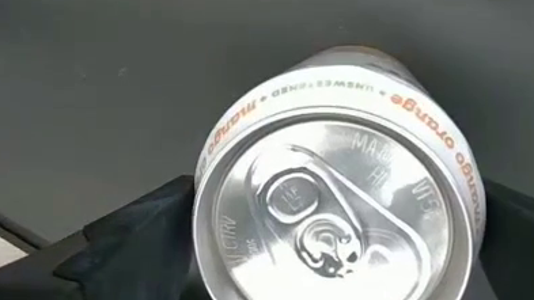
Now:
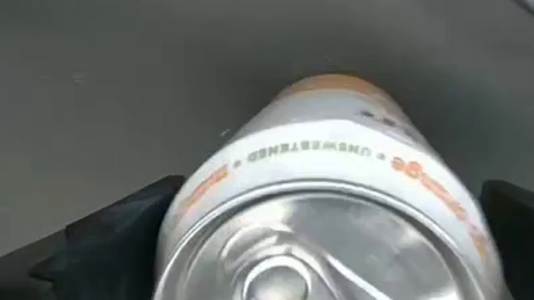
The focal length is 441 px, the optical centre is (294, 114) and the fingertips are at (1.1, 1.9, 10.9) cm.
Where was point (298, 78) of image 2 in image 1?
[316, 50]
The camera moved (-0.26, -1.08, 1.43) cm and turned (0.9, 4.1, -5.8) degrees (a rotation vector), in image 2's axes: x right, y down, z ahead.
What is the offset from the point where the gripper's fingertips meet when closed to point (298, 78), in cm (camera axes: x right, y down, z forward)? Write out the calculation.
Same point in image 1: (316, 50)
Lens distortion: small
With the camera's turn undone = (316, 50) rotated by (-0.9, -4.1, 5.8) degrees = (290, 58)
Disparity in y = 58 − 78 = -20 px
Pixels from centre = 58 − 114 = -56 px
Depth = (focal length × move down − pixels from centre × move ahead) / disparity = (441 × (-1.08) − (-56) × 1.43) / (-20) = (-476.28 − (-80.08)) / (-20) = -396.2 / (-20) = 19.8 cm
Right of the camera = (x − centre x) × depth / focal length = (298 − 294) × 19.8 / 441 = 0.2 cm
Down from the camera = (y − centre y) × depth / focal length = (78 − 114) × 19.8 / 441 = -1.6 cm
From the fingertips = (right, down, depth) − fingertips = (0.2, -1.6, 19.8) − (1.1, 1.9, 10.9) = (-0.9, -3.5, 8.9) cm
Between the fingers? no
